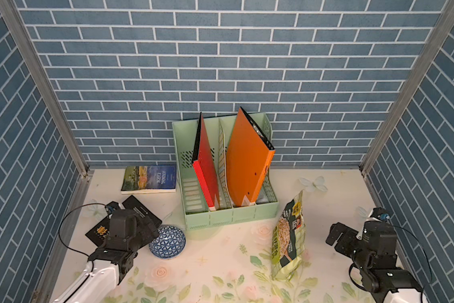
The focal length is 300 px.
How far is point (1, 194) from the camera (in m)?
0.78
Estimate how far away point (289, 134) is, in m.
1.14
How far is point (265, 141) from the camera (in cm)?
87.1
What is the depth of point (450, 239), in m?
0.83
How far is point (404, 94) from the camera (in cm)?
99.0
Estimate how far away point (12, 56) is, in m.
0.84
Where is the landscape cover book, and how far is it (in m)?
(137, 179), 1.180 m
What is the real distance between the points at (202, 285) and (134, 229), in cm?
32.2
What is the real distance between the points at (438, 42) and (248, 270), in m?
0.88
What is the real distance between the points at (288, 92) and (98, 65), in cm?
62.3
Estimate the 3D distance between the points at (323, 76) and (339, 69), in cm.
5.1
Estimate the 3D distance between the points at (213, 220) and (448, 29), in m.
0.88
